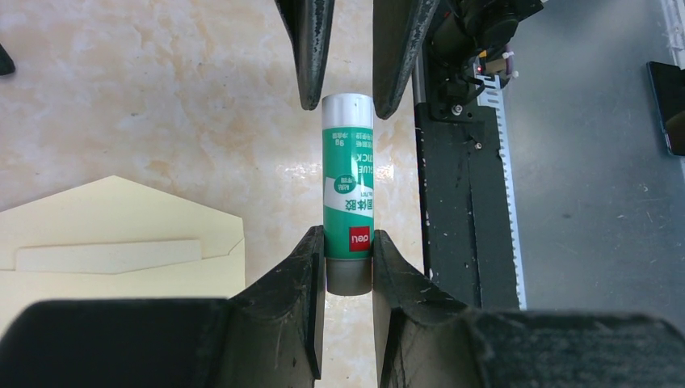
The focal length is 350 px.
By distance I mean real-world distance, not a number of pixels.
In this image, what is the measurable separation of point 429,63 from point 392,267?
40.0 centimetres

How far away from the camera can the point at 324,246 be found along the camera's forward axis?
0.13 meters

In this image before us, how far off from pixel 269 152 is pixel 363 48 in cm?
18.0

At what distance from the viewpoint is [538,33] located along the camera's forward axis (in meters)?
0.52

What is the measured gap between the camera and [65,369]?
3.0cm

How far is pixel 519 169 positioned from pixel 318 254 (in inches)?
16.59

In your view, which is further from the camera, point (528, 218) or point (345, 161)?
point (528, 218)

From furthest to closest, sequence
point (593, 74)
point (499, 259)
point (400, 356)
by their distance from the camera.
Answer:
point (593, 74), point (499, 259), point (400, 356)

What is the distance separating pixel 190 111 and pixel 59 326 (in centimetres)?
35.8

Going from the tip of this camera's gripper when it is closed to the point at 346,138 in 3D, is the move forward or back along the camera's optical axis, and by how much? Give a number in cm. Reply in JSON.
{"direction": "back", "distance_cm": 2.5}

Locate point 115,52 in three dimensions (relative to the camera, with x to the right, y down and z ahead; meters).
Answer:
(-0.229, -0.140, 0.341)

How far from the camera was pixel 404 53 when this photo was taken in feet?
0.41

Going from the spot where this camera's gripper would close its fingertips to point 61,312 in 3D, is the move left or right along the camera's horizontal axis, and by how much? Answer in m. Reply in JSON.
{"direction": "left", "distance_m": 0.027}

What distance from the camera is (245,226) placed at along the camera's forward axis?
345 millimetres

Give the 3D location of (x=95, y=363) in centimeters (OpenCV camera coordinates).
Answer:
(-2.2, 1.5, 3.0)

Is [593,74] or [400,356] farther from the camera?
[593,74]

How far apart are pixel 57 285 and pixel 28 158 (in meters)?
0.11

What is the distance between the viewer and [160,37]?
0.36 meters

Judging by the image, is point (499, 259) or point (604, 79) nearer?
point (499, 259)

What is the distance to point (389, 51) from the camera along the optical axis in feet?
0.43

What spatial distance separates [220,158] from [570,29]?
22.32 inches

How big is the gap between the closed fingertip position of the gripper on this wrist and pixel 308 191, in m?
0.23

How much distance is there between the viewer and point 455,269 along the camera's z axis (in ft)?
1.32

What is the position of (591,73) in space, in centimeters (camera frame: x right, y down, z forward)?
(38.2, -19.0, 54.1)

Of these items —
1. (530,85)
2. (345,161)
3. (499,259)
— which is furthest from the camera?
(530,85)

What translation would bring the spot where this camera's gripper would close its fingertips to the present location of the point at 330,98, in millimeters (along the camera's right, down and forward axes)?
(-6, -54, -23)

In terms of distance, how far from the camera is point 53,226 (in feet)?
0.97
